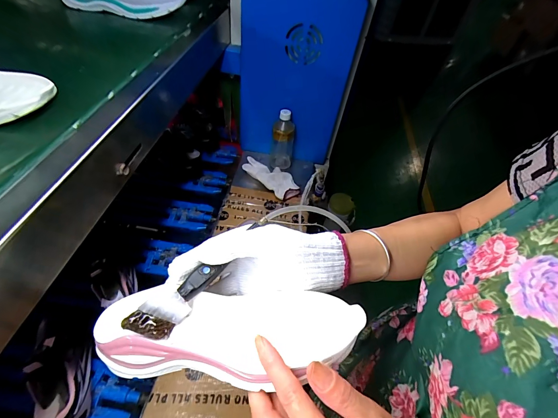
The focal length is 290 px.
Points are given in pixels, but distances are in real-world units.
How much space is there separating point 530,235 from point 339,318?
0.16 meters

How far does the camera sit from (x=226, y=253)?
11.05 inches

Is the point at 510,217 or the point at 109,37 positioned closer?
the point at 510,217

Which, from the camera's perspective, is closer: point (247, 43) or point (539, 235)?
point (539, 235)

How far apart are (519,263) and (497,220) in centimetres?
4.9

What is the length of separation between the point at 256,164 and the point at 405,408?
68.3cm

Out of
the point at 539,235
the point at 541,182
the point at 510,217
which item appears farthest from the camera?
the point at 541,182

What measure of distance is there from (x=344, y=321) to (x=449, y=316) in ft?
0.28

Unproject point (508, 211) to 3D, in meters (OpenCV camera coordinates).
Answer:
(0.172, 0.002, 0.214)

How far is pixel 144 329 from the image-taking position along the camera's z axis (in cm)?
24.9

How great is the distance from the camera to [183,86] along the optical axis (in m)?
0.82

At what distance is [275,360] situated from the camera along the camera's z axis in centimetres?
20.7

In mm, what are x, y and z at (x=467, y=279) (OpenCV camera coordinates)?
(137, 51, 208)

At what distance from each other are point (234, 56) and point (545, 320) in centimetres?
75.7

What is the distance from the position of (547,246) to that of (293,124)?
0.71 metres

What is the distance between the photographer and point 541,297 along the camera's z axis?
0.528 ft

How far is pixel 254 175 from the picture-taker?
33.04 inches

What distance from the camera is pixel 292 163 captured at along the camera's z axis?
0.91 meters

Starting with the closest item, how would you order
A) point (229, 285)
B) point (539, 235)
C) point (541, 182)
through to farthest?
point (539, 235) < point (541, 182) < point (229, 285)

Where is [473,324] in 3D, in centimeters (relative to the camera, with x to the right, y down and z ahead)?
(13.0, 7.7, 19.1)

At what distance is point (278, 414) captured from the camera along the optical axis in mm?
208

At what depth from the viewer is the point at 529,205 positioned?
8.04 inches

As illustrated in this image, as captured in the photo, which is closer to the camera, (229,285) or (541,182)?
(541,182)
